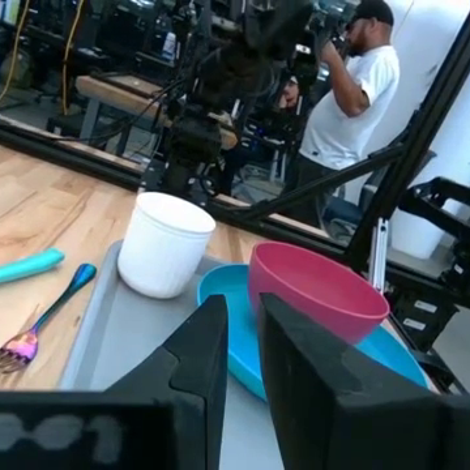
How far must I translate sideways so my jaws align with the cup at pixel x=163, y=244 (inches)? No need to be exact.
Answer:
I'd say 2 inches to the left.
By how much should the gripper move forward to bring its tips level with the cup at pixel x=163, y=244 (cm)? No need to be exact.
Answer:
30 centimetres more.
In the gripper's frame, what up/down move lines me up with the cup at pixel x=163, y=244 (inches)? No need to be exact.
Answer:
It's 4 inches down in the gripper's frame.
